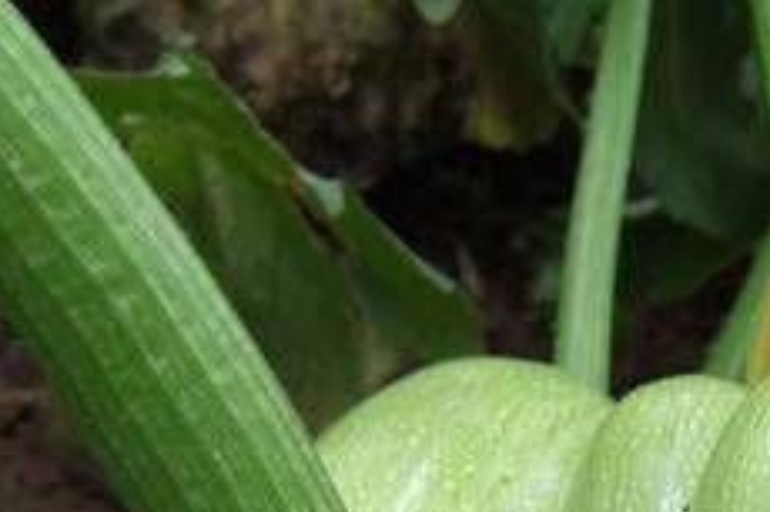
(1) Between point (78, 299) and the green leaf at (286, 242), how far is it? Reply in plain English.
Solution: From the green leaf at (286, 242) to point (78, 299) it is 375 millimetres.
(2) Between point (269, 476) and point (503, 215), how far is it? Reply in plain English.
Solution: From point (503, 215) to point (269, 476) it is 591 millimetres.
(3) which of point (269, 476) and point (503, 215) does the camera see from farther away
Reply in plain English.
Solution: Looking at point (269, 476) and point (503, 215), the one further back is point (503, 215).
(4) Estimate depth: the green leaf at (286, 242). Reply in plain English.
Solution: The camera sees the green leaf at (286, 242) at a depth of 1180 millimetres.
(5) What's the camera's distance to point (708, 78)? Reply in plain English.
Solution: Looking through the camera, point (708, 78) is about 1288 millimetres away.
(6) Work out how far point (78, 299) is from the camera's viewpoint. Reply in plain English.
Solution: The estimated depth of point (78, 299) from the camera is 808 millimetres.
